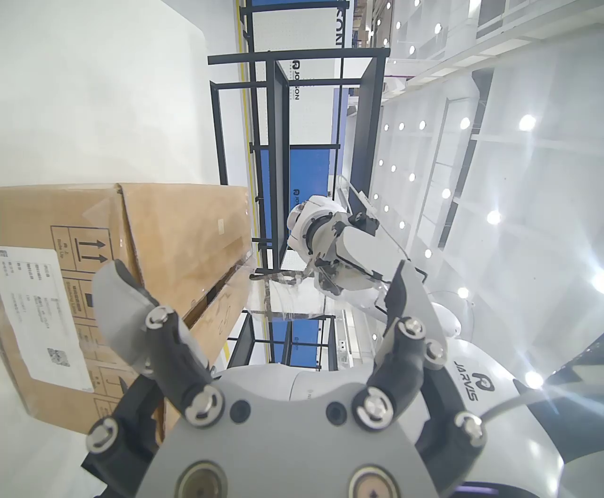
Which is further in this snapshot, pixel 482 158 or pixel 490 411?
pixel 482 158

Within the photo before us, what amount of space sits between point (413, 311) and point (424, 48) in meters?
5.596

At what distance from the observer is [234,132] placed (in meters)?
2.556

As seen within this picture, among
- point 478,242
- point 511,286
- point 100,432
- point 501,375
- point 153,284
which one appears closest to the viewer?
point 100,432

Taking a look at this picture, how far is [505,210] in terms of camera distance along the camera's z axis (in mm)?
3274

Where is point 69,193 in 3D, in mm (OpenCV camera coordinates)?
(-141, -39, 138)

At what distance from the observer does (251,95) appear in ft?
8.713

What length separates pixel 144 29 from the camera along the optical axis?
0.326 metres

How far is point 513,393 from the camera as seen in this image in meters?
0.334

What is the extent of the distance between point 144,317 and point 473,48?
188.57 inches

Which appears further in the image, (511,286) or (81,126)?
(511,286)

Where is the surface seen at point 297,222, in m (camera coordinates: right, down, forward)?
(0.015, -0.051, 0.372)

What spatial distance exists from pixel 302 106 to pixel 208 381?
10.437 ft

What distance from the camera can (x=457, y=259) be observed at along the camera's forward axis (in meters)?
4.121

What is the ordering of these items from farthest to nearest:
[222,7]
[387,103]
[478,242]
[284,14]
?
[387,103] > [478,242] > [284,14] > [222,7]

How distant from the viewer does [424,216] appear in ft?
15.382

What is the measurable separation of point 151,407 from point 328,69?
331.1 cm

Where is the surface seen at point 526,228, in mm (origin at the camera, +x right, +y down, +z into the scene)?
(3397, -355, 3014)

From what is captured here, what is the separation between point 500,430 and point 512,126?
14.970 ft

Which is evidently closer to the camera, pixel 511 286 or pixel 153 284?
pixel 153 284

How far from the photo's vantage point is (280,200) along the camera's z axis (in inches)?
38.48

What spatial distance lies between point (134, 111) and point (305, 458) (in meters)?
0.461

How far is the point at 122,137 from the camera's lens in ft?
1.045
